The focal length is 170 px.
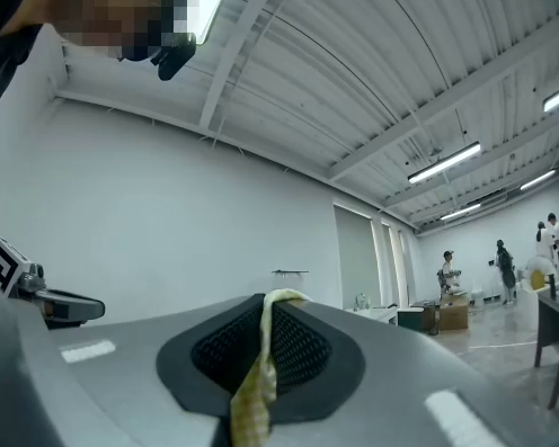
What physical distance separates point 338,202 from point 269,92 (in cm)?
196.9

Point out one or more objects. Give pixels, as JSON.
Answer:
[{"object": "cloth", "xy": [257, 391]}]

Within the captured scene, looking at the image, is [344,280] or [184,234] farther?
[344,280]

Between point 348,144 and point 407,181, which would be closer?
point 348,144

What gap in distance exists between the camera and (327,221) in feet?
8.023

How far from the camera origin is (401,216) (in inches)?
149.97

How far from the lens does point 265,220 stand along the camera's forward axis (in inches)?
74.41

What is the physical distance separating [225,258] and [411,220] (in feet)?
15.365

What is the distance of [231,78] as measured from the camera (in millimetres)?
1240

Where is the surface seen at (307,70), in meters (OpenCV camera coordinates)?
(0.259, -1.362, 1.192)

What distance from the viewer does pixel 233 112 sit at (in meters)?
1.602

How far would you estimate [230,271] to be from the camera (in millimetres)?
1517

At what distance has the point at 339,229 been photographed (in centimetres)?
267.4

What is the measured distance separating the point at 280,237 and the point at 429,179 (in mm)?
3071

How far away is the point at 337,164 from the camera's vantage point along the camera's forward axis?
2.389 meters

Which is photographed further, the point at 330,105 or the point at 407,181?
the point at 407,181

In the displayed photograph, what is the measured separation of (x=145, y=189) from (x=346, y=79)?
2.148m

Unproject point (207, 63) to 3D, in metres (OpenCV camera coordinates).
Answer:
(-0.623, -1.411, 1.080)
